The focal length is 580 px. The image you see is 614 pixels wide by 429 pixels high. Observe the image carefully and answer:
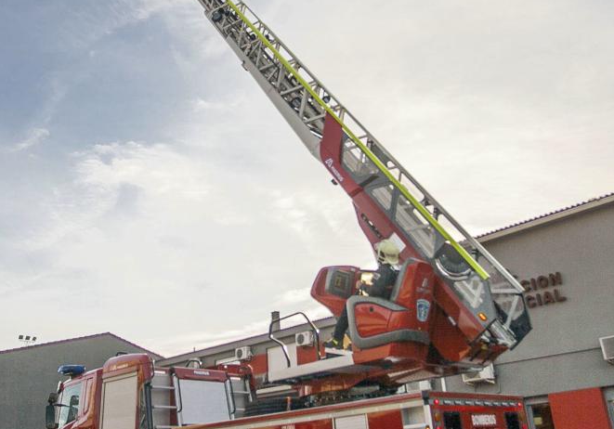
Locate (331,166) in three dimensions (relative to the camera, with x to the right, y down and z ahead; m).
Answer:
(0.37, -0.82, 9.73)

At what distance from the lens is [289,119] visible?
1072 cm

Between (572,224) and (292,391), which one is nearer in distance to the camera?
(292,391)

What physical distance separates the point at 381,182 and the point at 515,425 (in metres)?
3.67

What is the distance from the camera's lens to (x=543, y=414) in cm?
1748

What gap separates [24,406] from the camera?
27.5 m

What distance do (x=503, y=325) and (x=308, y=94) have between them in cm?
508

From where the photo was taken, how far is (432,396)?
6.39 m

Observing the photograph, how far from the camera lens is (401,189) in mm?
8711

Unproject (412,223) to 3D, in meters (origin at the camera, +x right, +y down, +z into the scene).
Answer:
(1.47, 0.10, 8.52)

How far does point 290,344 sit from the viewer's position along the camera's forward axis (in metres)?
8.62

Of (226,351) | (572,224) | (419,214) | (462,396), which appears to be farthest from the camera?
(226,351)

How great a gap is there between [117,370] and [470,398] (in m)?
5.81

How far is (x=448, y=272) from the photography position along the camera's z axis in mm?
7835

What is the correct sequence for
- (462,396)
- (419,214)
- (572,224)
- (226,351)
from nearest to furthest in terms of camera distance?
(462,396)
(419,214)
(572,224)
(226,351)

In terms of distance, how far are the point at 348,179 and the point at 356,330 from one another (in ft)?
9.00

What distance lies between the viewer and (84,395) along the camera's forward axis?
34.2ft

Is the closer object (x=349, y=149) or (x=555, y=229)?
(x=349, y=149)

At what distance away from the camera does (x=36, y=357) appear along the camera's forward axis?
2861 centimetres

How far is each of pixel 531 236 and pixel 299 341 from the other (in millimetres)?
11995

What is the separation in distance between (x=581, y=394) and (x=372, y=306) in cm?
1174

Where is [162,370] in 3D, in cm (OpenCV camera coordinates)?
(-242, 256, 956)

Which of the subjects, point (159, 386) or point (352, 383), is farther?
point (159, 386)
